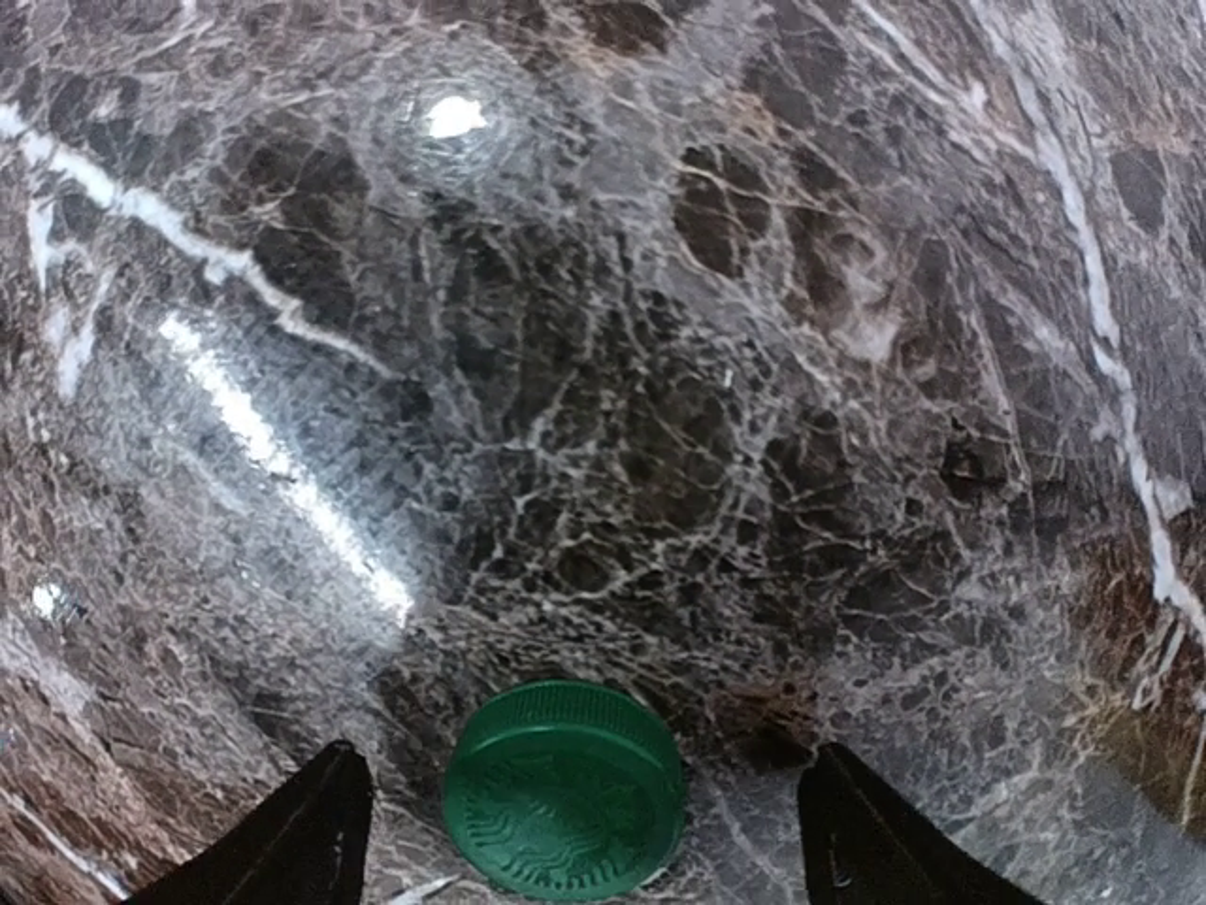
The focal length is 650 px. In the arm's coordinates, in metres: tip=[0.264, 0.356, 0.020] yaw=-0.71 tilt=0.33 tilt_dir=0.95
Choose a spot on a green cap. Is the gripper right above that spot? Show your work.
Green cap: at (562, 781)
Going straight down, the gripper lands at: (587, 782)
Gap right in the image ≈ -0.004 m
Gap up in the image ≈ 0.003 m
Image right, in the arm's axes = (cos(yaw), sin(yaw)) = (cos(-0.71), sin(-0.71)) = (0.758, -0.652)
Image up, in the arm's axes = (-sin(yaw), cos(yaw)) = (0.652, 0.758)
Move = gap right * image right + gap up * image up = -0.004 * (0.758, -0.652) + 0.003 * (0.652, 0.758) = (-0.001, 0.005) m
Target = tip + move = (0.264, 0.356) + (-0.001, 0.005) = (0.263, 0.361) m
Distance to move = sqrt((-0.001)^2 + 0.005^2) = 0.005 m
Lined up (within 0.02 m)? 0.005 < 0.02, so yes
